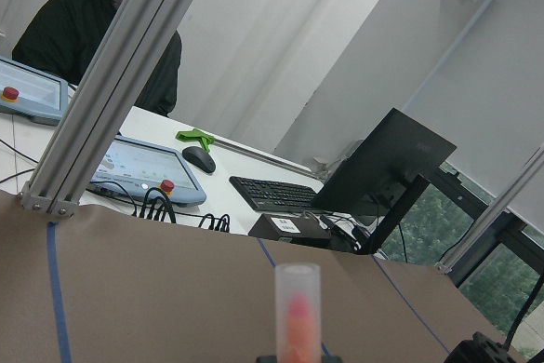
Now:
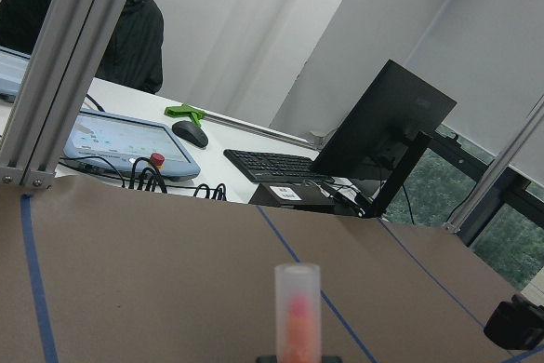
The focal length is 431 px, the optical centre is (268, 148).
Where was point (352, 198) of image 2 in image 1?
[349, 231]
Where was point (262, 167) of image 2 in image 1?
[265, 195]
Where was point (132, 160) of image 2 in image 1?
[144, 186]
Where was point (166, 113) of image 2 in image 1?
[178, 137]
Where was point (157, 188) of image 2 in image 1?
[167, 216]
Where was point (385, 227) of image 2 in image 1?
[378, 264]
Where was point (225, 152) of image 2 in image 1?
[231, 179]
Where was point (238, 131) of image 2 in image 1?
[244, 157]
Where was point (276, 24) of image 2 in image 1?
[289, 52]
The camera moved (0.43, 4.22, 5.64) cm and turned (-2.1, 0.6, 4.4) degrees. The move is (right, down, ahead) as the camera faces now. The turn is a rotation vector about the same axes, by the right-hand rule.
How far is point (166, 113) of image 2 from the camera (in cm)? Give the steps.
Match in image 1: (178, 137)
Lens distortion: small
Corrected for the turn = (178, 137) rotated by (2.1, -0.6, -4.4) degrees = (172, 128)
Shift in y = 128 - 113 = 15 px
Pixels from centre = 128 - 148 = -20 px
Depth = (focal length * move down - pixels from centre * move ahead) / shift = (431 * 4.22 - (-20) * 5.64) / 15 = (1818.82 - (-112.8)) / 15 = 1931.62 / 15 = 128.8 cm
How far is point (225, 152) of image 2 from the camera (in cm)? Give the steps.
Match in image 1: (231, 179)
Lens distortion: small
Corrected for the turn = (231, 179) rotated by (2.1, -0.6, -4.4) degrees = (228, 166)
Shift in y = 166 - 152 = 14 px
Pixels from centre = 166 - 148 = 18 px
Depth = (focal length * move down - pixels from centre * move ahead) / shift = (431 * 4.22 - 18 * 5.64) / 14 = (1818.82 - 101.52) / 14 = 1717.3 / 14 = 122.7 cm
